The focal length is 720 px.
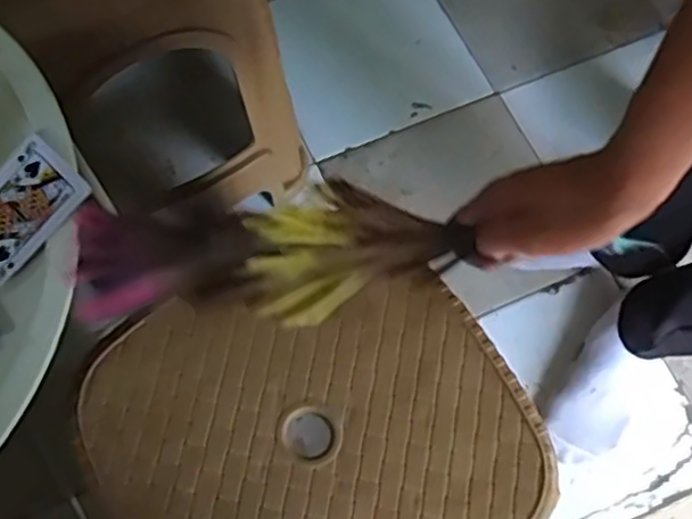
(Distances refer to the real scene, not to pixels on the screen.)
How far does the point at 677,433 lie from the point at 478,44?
61.2 cm

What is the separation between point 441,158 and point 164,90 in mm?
397

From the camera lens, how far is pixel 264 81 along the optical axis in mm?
776

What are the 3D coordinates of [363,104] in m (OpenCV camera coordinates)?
(0.025, -0.227, 1.051)

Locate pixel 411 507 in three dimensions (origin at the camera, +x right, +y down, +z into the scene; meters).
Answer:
(0.040, 0.153, 0.445)

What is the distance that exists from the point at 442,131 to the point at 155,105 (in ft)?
1.34

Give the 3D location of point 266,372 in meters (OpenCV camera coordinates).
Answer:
(-0.052, 0.074, 0.468)

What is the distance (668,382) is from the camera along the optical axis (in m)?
0.93

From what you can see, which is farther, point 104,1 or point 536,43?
point 536,43

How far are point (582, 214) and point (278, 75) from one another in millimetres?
448

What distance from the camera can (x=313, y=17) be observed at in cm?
108.6

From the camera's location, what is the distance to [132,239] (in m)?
0.44

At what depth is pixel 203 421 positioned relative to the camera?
1.493 feet

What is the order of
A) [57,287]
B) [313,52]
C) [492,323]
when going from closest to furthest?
1. [57,287]
2. [492,323]
3. [313,52]

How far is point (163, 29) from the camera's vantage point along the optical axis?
0.64 meters

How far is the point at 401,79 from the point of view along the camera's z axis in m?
1.07

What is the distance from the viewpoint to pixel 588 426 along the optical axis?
886mm

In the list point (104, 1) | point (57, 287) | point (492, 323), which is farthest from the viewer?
point (492, 323)

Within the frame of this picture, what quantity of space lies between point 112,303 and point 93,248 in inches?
1.40

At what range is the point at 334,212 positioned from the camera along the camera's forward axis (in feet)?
1.46

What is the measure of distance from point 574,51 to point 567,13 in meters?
0.07

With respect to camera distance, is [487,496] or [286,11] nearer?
[487,496]

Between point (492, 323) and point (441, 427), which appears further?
point (492, 323)
